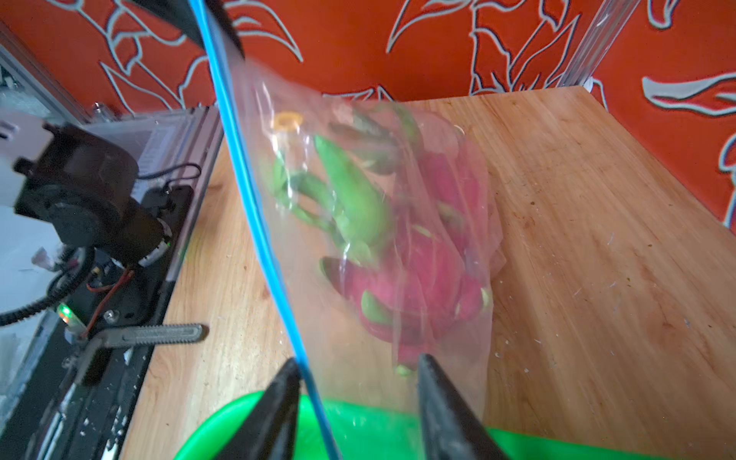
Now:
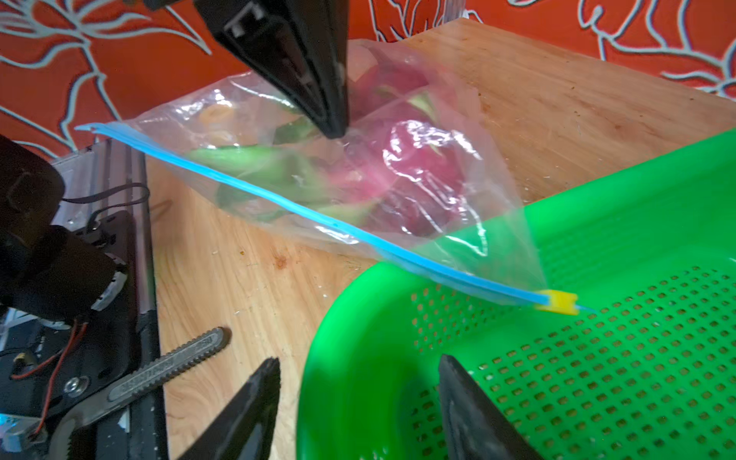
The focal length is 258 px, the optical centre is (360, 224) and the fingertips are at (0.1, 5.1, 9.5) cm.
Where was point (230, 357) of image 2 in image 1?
[200, 351]
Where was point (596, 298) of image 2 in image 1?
out of view
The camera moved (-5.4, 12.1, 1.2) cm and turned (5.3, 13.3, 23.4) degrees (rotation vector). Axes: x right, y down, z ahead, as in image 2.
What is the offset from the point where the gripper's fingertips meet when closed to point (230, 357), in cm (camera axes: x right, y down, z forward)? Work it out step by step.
Same point in image 1: (200, 351)
Lens distortion: small
Corrected for the turn = (200, 351) rotated by (-5.3, -13.3, -23.4) degrees = (179, 490)
Parallax in y = 490 − 357 = 133 px
Pixels from centre = 490 − 224 = 266 px
Depth = (focal length × move down − pixels from centre × move ahead) / parallax = (258 × 12.1 − 266 × 1.2) / 133 = (3121.8 − 319.2) / 133 = 2802.6 / 133 = 21.1 cm
Right of the camera ≈ -10.6 cm
Down from the camera ≈ 10.1 cm
From the fingertips = (right, down, depth) − fingertips = (-10.6, 10.1, 21.1) − (0.1, 5.1, 9.5) = (-10.7, 5.0, 11.6) cm
Between the fingers? no
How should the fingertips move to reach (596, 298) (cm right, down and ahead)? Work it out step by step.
Same point in image 1: out of view, so can't triangulate
Depth by eye ≈ 20.1 cm
Right of the camera ≈ 18.5 cm
Down from the camera ≈ 5.4 cm
From the fingertips = (right, down, depth) − fingertips = (18.5, 5.4, 20.1) − (0.1, 5.1, 9.5) = (18.4, 0.3, 10.6) cm
Between the fingers? no
